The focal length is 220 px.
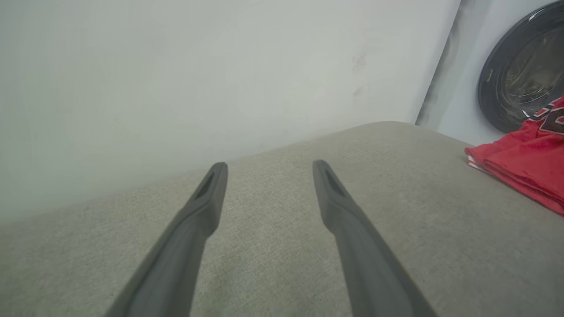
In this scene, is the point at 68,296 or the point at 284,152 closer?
the point at 68,296

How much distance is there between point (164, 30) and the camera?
341 millimetres

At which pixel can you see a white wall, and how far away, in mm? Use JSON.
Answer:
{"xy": [176, 66], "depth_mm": 373}

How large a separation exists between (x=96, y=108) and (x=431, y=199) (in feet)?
1.615

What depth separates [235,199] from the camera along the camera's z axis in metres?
0.241

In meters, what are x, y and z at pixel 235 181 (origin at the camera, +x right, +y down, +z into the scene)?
(-0.057, 0.038, 0.272)

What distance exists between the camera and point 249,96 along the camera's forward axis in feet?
1.561

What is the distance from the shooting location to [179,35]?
1.167ft

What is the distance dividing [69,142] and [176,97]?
0.180 metres

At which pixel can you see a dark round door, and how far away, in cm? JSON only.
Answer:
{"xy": [520, 83], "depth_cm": 80.0}

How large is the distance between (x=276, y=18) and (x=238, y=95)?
17.4 cm

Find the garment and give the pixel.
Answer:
(524, 163)

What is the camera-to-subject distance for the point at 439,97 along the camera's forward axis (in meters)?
0.975

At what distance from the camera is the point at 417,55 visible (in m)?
0.804

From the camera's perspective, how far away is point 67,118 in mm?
317

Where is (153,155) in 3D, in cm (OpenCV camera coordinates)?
(-24.4, 0.8, 41.1)

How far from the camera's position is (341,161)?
1.054ft

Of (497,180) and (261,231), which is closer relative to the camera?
(261,231)

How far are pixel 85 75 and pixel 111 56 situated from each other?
4.6cm

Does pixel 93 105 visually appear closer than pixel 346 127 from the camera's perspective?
Yes
